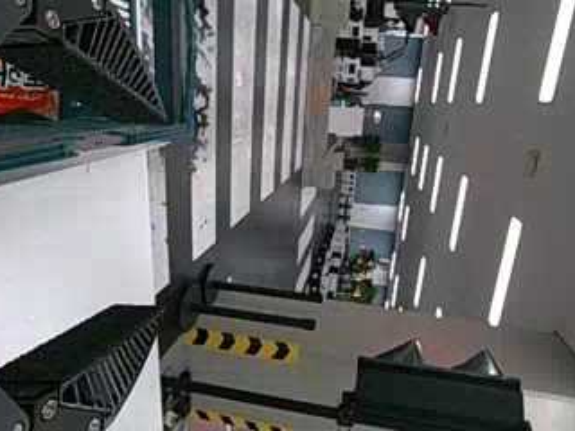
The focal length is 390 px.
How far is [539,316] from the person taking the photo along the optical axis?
10.532 feet

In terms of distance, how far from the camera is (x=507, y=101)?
459.9 cm

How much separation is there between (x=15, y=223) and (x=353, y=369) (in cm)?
241.5

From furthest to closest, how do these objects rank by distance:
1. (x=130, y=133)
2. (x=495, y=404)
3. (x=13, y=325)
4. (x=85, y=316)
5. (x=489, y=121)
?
(x=489, y=121) → (x=495, y=404) → (x=85, y=316) → (x=13, y=325) → (x=130, y=133)

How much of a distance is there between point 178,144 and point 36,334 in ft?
6.474

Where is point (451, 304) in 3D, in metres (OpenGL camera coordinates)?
(2.547, -1.382, -5.950)

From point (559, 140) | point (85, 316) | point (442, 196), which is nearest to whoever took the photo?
point (85, 316)

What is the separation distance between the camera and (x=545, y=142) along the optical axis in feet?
11.422

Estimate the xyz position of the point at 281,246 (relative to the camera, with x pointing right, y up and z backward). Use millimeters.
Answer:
(-90, -461, -5727)

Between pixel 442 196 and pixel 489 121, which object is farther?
pixel 442 196

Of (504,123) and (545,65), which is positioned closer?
(545,65)

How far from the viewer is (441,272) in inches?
272.74

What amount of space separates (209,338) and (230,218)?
1072 mm

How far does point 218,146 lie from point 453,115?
6.099 metres

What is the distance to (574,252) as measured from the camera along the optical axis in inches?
111.16

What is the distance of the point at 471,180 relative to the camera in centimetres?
577.1

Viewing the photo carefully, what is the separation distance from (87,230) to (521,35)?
209.03 inches

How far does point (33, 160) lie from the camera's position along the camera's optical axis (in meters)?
0.252

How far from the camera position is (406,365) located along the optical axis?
174.9 cm

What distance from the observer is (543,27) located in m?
3.815

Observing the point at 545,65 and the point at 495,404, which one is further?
the point at 545,65

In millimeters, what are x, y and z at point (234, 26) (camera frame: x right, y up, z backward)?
(-397, 1423, -2915)

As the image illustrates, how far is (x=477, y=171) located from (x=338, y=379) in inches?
166.58
